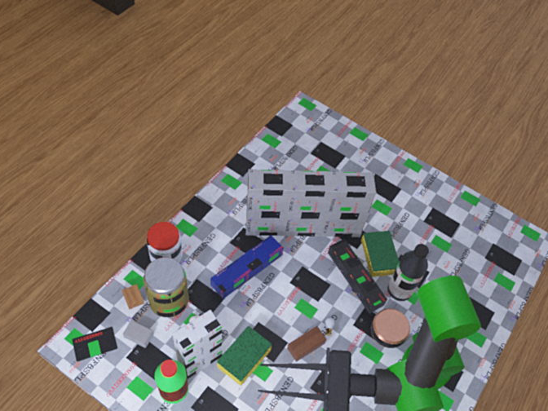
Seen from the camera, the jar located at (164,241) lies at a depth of 1.3 meters.
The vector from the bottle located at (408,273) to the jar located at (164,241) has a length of 0.5 meters.
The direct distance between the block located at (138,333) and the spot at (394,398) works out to 0.6 meters.
